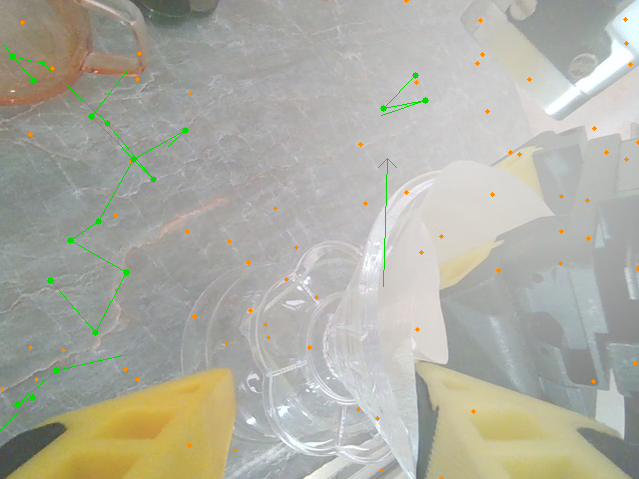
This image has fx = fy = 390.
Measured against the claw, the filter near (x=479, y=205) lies right.
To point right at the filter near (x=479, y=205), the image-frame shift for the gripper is up.
